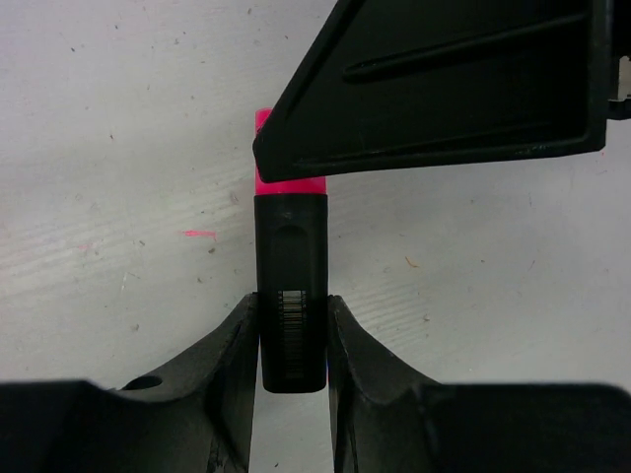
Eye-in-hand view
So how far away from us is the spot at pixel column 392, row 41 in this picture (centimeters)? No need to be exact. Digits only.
9
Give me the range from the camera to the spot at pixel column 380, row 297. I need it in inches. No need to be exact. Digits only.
8
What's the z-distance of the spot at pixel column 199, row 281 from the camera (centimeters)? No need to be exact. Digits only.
19
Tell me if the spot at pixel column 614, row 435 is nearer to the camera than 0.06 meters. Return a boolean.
True
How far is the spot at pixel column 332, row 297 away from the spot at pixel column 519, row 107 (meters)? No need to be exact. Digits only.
0.09
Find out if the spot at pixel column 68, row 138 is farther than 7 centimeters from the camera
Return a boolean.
True
